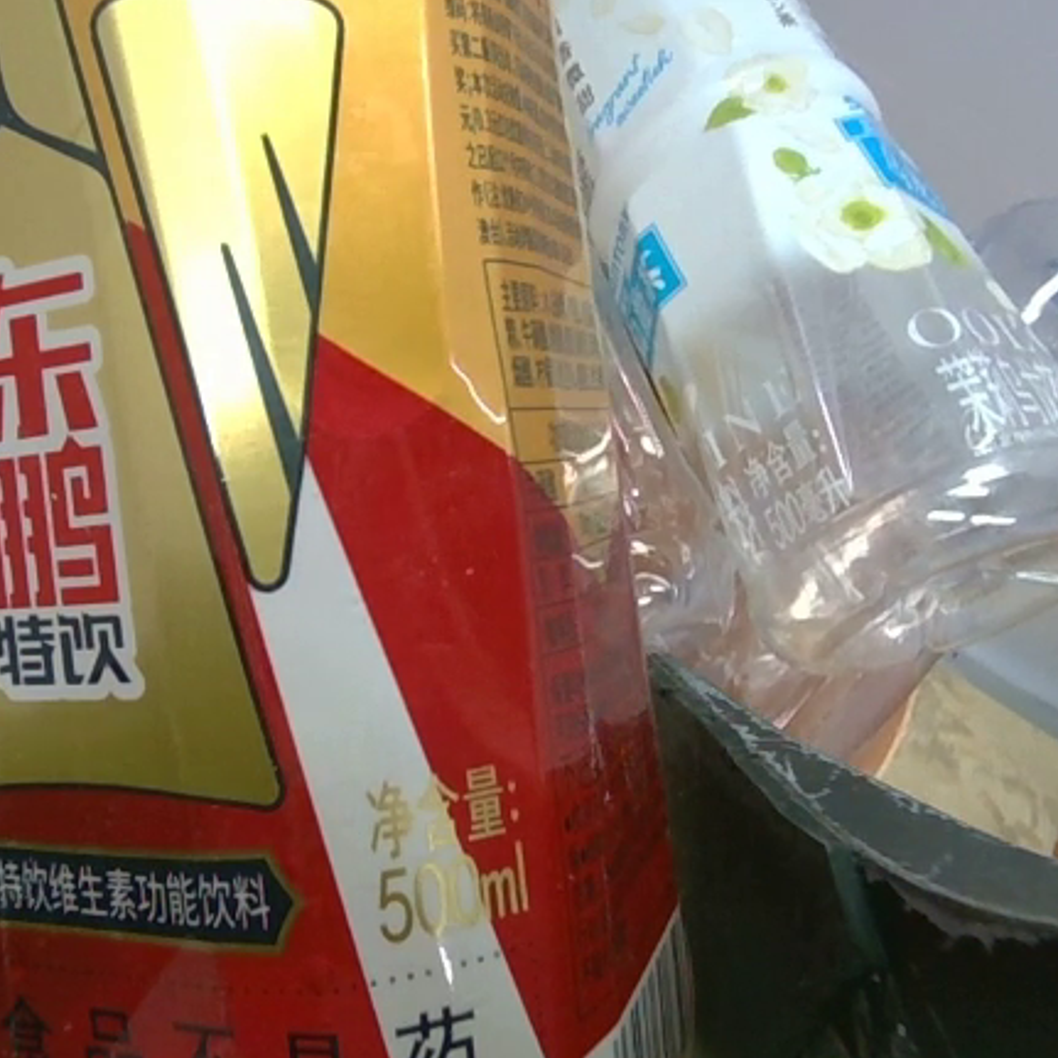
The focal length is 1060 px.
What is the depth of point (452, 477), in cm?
8.2
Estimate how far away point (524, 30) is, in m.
0.10
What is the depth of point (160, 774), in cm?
7.9
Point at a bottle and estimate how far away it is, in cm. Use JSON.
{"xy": [921, 484], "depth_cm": 16.6}
